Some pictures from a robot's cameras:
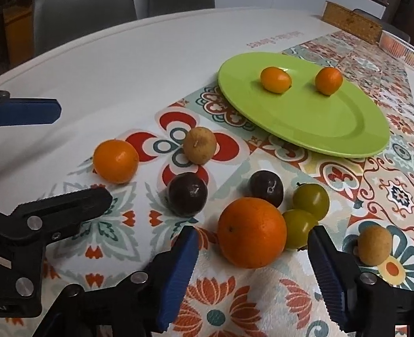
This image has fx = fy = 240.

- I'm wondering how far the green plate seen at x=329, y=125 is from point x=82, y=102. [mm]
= 275
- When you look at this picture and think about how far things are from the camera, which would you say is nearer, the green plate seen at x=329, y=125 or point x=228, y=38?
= green plate seen at x=329, y=125
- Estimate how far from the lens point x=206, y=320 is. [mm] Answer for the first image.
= 116
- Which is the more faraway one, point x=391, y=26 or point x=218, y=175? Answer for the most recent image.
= point x=391, y=26
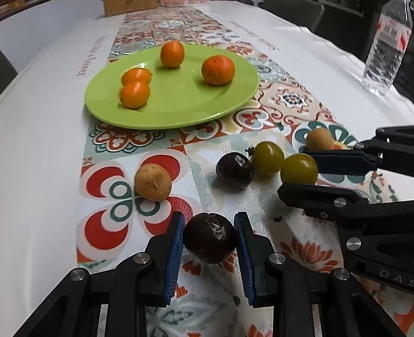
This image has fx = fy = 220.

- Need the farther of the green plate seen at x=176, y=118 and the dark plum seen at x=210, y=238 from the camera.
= green plate
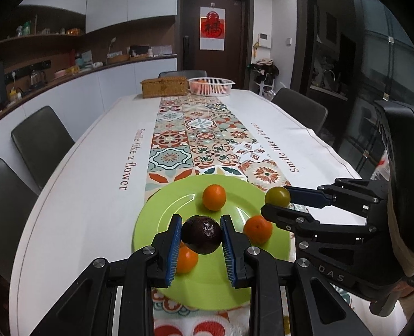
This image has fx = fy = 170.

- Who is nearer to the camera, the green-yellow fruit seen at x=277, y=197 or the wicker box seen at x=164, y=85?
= green-yellow fruit
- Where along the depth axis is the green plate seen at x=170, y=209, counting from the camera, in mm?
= 247
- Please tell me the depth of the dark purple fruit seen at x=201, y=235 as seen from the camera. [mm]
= 102
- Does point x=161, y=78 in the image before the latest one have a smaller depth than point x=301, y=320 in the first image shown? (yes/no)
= no
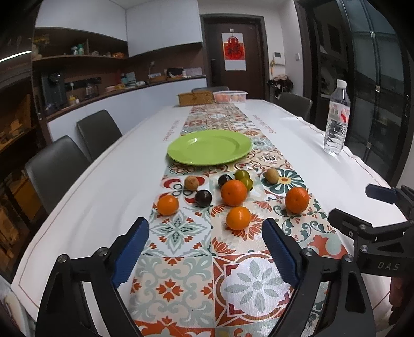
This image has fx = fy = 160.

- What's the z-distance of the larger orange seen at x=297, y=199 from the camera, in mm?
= 202
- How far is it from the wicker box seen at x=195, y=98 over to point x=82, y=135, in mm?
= 846
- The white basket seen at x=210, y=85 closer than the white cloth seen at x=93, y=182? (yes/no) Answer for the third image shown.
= no
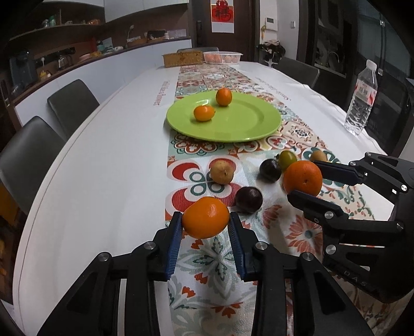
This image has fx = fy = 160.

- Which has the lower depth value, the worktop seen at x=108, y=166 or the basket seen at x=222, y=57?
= worktop
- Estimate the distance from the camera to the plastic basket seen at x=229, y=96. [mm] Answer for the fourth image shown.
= 1043
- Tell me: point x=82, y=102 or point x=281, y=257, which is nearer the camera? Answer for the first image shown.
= point x=281, y=257
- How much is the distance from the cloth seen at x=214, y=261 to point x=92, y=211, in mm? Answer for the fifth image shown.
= 162
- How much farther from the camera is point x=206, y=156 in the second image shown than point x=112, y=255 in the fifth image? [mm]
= 58
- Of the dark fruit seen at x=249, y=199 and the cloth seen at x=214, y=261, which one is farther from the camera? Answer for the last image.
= dark fruit
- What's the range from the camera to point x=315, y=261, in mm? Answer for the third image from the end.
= 71
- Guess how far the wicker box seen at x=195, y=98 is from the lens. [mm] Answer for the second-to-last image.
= 1078
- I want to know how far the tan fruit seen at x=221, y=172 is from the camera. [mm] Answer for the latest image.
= 174
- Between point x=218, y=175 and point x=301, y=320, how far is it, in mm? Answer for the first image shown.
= 118
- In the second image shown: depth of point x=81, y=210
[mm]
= 151
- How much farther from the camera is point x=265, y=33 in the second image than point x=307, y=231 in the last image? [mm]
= 324
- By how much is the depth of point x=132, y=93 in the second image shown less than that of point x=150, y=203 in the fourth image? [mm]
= 64
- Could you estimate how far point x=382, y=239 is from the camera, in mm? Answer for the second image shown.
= 68
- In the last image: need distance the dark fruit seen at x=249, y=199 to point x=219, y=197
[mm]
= 37
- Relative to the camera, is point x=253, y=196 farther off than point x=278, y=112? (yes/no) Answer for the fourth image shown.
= no
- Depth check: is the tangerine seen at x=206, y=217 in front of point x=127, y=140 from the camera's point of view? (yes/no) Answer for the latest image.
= yes
